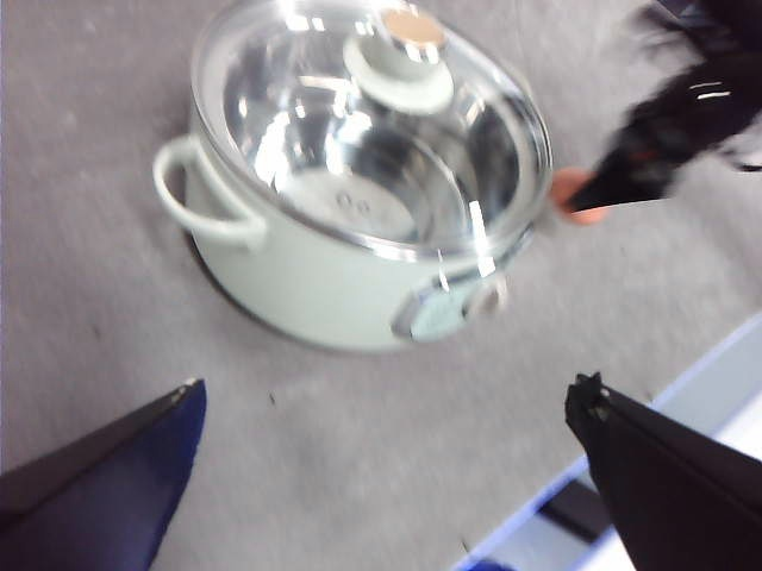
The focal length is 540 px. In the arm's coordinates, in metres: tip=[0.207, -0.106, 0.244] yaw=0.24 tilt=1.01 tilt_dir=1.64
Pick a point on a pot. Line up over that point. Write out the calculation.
Pot: at (363, 157)
Where the gripper would land: (283, 564)
Gap right in the picture ≈ 0.030 m
Gap up in the picture ≈ 0.321 m
Picture right, in the arm's axes = (cos(yaw), sin(yaw)) = (cos(0.24), sin(0.24)) = (0.971, 0.238)
Picture up, in the arm's axes = (-sin(yaw), cos(yaw)) = (-0.238, 0.971)
Move = gap right × picture right + gap up × picture up = 0.030 × (0.971, 0.238) + 0.321 × (-0.238, 0.971) = (-0.047, 0.319) m
Goal = tip + move = (0.207, -0.106) + (-0.047, 0.319) = (0.160, 0.213) m
Length of the move = √((-0.047)² + 0.319²) = 0.322 m
Already lined up (within 0.02 m)? 0.322 ≥ 0.02, so no
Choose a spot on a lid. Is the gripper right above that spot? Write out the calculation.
Lid: at (443, 159)
Where the gripper would land: (283, 564)
Gap right in the picture ≈ 0.097 m
Gap up in the picture ≈ 0.314 m
Picture right, in the arm's axes = (cos(yaw), sin(yaw)) = (cos(0.24), sin(0.24)) = (0.971, 0.238)
Picture up, in the arm's axes = (-sin(yaw), cos(yaw)) = (-0.238, 0.971)
Move = gap right × picture right + gap up × picture up = 0.097 × (0.971, 0.238) + 0.314 × (-0.238, 0.971) = (0.019, 0.328) m
Goal = tip + move = (0.207, -0.106) + (0.019, 0.328) = (0.226, 0.222) m
Length of the move = √(0.019² + 0.328²) = 0.329 m
Lined up (within 0.02 m)? 0.329 ≥ 0.02, so no
